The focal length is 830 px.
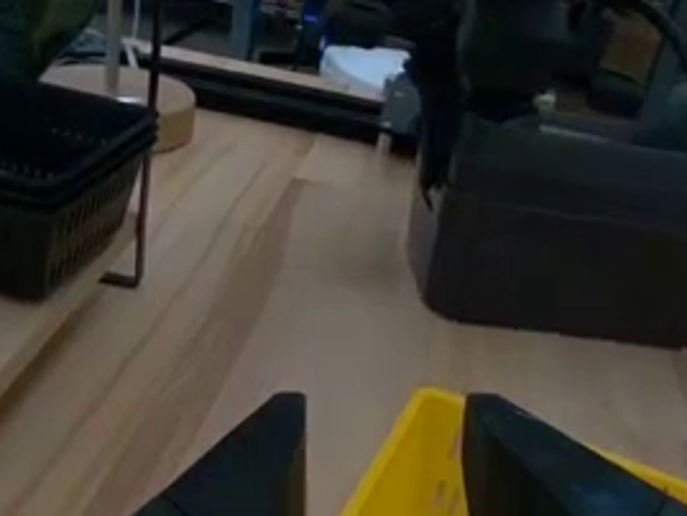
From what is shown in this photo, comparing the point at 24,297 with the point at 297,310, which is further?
the point at 297,310

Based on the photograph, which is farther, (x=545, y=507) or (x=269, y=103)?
(x=269, y=103)

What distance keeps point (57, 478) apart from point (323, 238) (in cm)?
30.0

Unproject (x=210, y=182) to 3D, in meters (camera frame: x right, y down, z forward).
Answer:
(-0.105, -0.059, 0.653)

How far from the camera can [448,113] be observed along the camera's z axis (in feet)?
1.552

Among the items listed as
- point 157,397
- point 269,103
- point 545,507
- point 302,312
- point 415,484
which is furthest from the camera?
point 269,103

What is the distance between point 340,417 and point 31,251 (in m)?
0.167

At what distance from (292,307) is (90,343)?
0.126m

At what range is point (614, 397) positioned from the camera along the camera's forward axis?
479 mm

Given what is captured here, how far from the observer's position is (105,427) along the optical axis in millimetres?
374

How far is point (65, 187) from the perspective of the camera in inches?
14.06

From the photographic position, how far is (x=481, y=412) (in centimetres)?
10.0

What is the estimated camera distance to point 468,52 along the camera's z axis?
0.432m

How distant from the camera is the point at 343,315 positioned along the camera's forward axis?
0.508m

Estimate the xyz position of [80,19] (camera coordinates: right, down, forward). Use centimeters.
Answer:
(-15.4, -13.9, 48.3)

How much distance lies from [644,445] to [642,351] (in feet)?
0.346

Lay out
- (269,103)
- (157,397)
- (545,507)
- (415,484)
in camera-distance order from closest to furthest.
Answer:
(545,507) < (415,484) < (157,397) < (269,103)

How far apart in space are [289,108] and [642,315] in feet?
1.378

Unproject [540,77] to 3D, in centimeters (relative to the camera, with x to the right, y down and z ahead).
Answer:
(10.0, -9.1, 42.8)

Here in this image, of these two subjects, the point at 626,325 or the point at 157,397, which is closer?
the point at 157,397

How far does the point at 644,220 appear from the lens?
19.23 inches

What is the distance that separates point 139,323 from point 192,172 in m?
0.236

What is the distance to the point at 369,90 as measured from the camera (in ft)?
2.870
